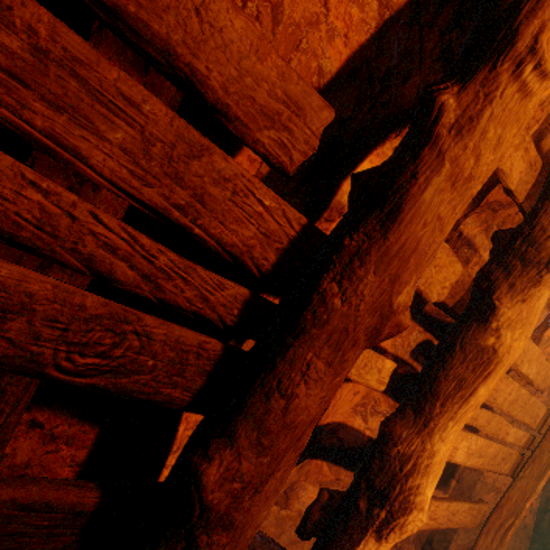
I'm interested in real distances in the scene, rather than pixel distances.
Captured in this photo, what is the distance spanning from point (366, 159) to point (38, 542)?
1713mm

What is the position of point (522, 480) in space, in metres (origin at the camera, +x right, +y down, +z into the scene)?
(2.25, 1.86, 4.29)

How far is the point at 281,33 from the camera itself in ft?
5.05

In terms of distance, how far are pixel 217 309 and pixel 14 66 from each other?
0.82 metres

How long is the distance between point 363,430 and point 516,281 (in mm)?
2015

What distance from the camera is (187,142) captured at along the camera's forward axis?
51.0 inches

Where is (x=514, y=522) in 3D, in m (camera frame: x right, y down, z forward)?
(2.12, 2.17, 4.21)

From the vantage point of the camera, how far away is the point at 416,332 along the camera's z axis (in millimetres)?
3424

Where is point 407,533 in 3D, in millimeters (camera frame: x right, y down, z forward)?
(627, 1192, 2307)

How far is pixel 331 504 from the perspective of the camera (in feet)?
8.49

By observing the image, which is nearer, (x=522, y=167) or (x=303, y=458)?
(x=522, y=167)

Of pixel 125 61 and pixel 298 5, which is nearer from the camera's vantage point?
pixel 125 61

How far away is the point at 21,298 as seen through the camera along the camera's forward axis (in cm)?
126

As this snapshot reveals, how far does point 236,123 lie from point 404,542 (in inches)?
198

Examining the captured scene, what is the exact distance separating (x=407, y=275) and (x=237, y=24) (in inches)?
34.7

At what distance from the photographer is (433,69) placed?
6.29 ft

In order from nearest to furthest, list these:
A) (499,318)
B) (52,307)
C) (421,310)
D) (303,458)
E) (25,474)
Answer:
(52,307) → (25,474) → (499,318) → (421,310) → (303,458)

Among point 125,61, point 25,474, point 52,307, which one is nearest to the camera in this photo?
point 125,61

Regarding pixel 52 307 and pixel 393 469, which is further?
pixel 393 469

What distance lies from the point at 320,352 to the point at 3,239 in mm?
882

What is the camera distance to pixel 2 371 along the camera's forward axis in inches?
52.8

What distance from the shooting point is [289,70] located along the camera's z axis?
1.34m

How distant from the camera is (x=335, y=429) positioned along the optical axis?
149 inches
